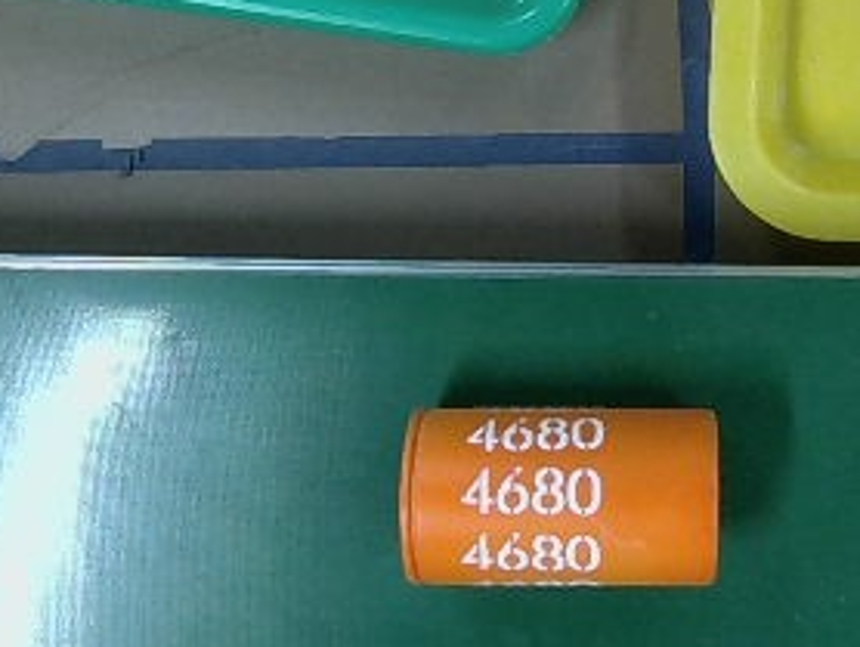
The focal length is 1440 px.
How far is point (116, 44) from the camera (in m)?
0.45
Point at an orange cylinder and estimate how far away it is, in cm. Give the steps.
Position in the image: (521, 496)
Opposite edges: (400, 496), (716, 496)
Size in the image = 716 − 400 = 316 px
Physical size ≈ 8.0 cm
Distance = focal length × physical size ÷ size in the image = 1440 × 8.0 ÷ 316 = 36.5 cm
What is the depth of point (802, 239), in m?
0.46
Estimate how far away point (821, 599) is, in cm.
40.0
